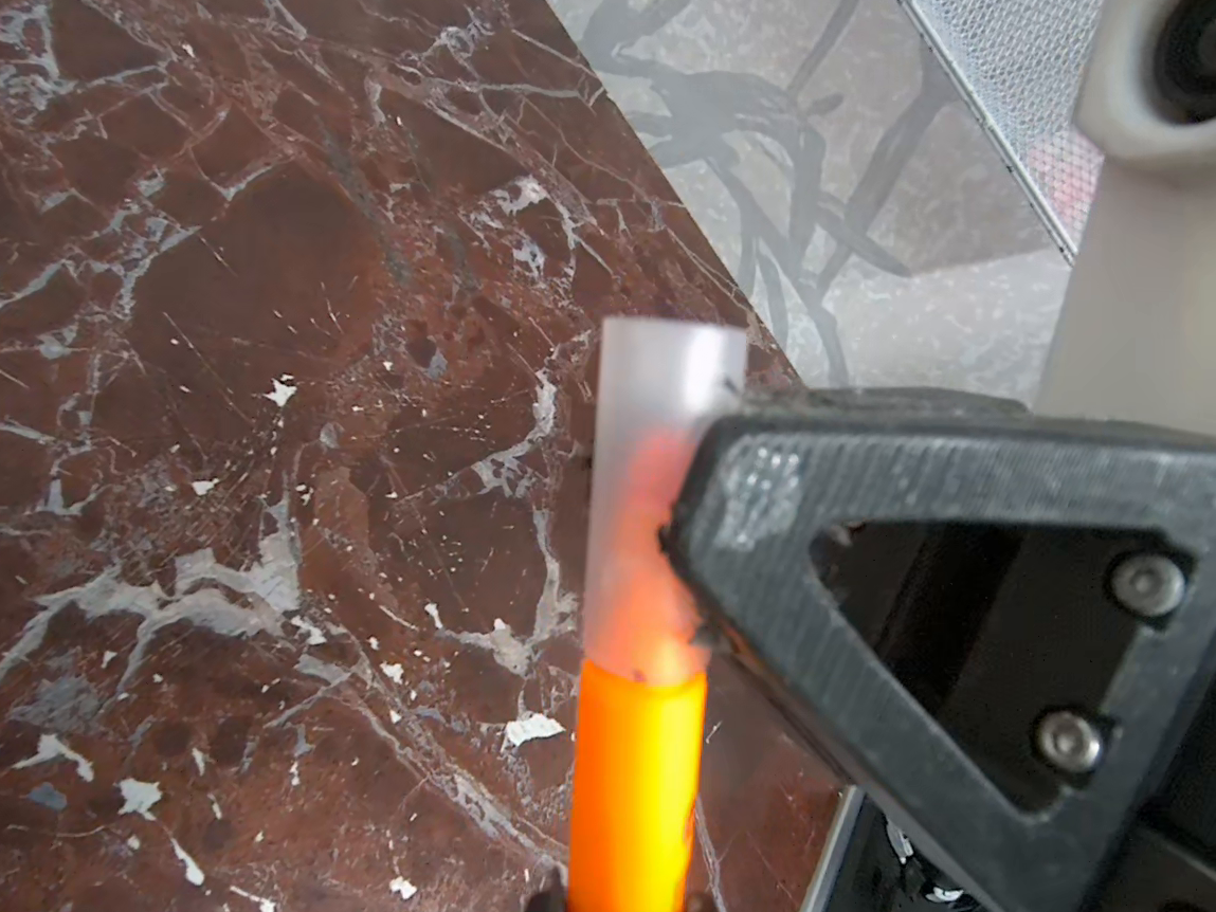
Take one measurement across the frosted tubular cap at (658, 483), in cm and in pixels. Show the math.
True size ≈ 3.5 cm
Edge pixels: (638, 682), (676, 321)
Size in pixels = √((676 − 638)² + (682 − 321)²) = 363 px
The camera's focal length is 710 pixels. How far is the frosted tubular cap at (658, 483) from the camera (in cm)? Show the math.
Depth = focal length × true size ÷ size in pixels = 710 × 3.5 ÷ 363 = 6.8 cm
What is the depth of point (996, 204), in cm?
54.2
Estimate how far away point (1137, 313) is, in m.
0.12
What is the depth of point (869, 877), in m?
0.37
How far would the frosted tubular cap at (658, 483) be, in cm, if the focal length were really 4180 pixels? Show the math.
Depth = focal length × true size ÷ size in pixels = 4180 × 3.5 ÷ 363 = 40.3 cm
